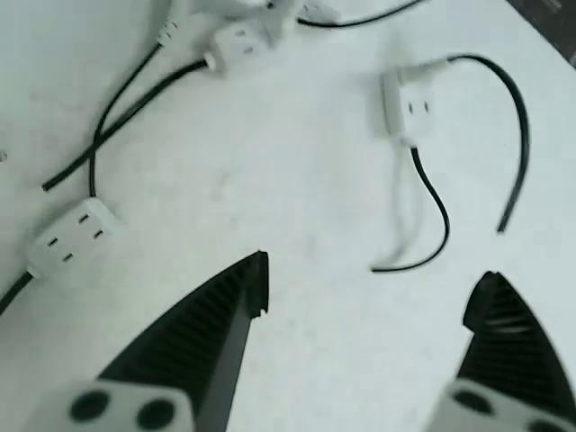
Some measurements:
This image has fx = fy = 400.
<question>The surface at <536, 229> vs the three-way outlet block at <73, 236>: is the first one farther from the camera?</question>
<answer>Yes</answer>
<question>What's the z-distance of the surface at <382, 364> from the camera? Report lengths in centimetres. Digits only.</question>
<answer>29.3</answer>
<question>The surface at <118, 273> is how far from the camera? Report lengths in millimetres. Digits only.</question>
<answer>258</answer>
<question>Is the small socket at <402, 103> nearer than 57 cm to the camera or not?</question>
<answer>Yes</answer>
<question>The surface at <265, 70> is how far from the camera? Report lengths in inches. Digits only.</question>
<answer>11.0</answer>
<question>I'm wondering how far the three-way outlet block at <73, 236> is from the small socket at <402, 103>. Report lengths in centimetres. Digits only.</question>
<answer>23.5</answer>
